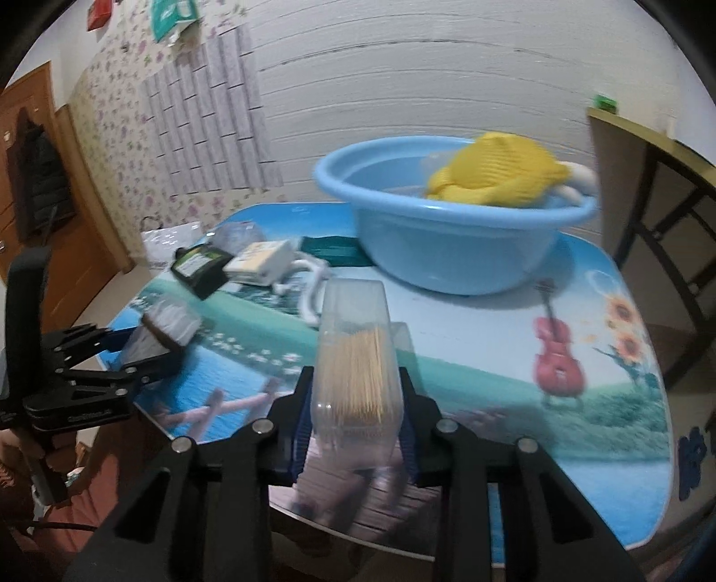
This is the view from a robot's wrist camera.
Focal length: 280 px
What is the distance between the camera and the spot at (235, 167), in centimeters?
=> The depth is 81.9 centimeters.
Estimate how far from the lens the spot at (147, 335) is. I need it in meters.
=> Roughly 0.180 meters.
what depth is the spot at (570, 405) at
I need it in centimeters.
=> I'd estimate 13.1 centimeters.
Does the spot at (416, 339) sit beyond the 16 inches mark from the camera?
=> no
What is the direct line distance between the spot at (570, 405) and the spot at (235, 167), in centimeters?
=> Approximately 104.4 centimeters.
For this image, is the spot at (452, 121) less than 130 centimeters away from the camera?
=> yes
